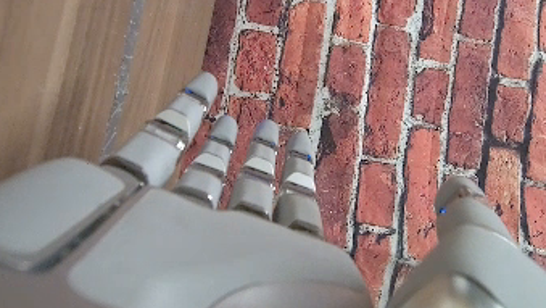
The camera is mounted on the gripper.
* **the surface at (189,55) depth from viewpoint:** 17.0 inches
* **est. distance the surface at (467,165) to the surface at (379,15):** 10.1 inches
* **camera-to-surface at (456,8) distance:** 21.1 inches
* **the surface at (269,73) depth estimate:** 20.6 inches
